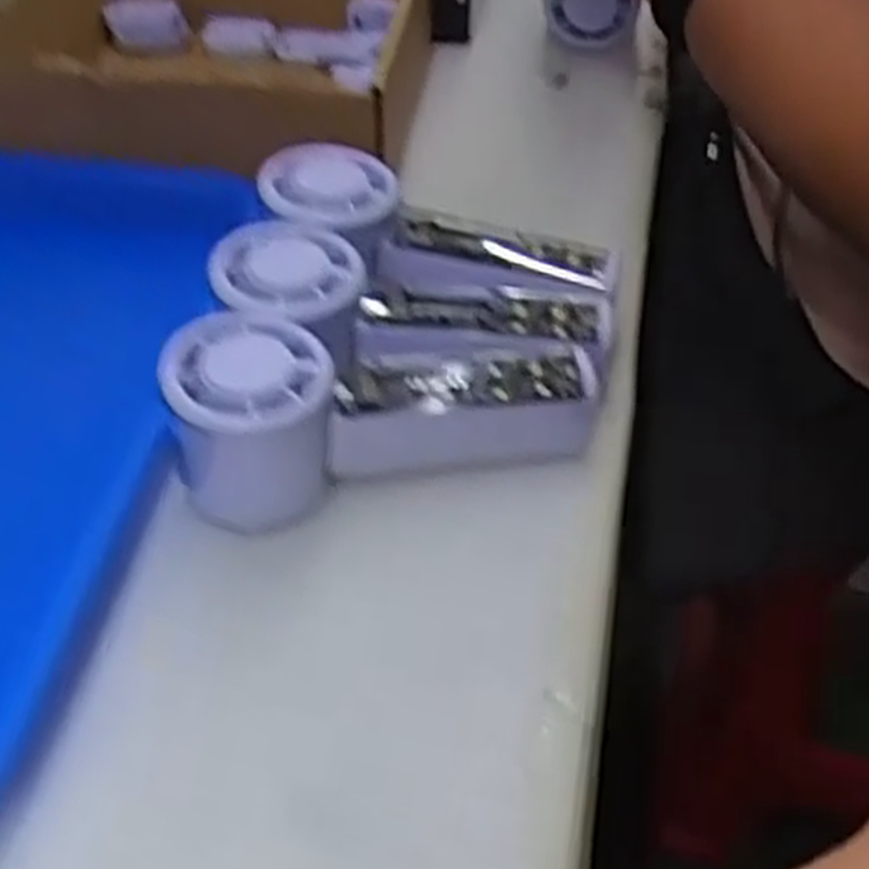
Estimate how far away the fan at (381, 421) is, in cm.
43.3
